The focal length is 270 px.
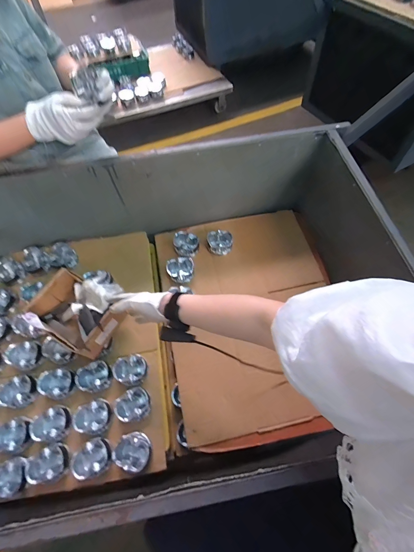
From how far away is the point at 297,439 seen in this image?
2.086 feet

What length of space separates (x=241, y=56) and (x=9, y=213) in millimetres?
1558

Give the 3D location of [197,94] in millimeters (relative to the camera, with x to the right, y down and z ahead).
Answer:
(-58, -1138, 1719)

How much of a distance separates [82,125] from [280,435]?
83.9 centimetres

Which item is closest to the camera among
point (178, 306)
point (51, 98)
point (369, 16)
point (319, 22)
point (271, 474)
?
point (271, 474)

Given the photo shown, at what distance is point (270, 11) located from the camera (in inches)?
51.77

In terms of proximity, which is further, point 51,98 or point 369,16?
point 369,16

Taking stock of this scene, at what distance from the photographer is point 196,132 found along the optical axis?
188.4cm

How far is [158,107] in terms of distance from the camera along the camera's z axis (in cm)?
165.9

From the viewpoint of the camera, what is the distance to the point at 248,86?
1685mm

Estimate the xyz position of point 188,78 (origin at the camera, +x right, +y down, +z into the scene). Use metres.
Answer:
(-0.117, -1.250, 1.730)

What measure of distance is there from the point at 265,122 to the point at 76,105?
1.46 metres

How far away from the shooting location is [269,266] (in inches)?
36.06

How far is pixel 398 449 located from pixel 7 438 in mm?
826

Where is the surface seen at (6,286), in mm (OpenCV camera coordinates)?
(-615, 32, 839)

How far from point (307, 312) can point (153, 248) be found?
0.72m

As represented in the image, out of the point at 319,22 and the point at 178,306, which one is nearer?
the point at 178,306

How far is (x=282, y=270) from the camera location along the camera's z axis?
35.81 inches

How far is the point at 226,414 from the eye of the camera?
0.69 metres

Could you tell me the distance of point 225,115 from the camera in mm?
1830

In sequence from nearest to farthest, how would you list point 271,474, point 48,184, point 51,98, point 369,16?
point 271,474, point 51,98, point 48,184, point 369,16

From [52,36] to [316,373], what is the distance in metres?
0.99

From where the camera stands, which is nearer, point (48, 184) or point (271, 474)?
point (271, 474)
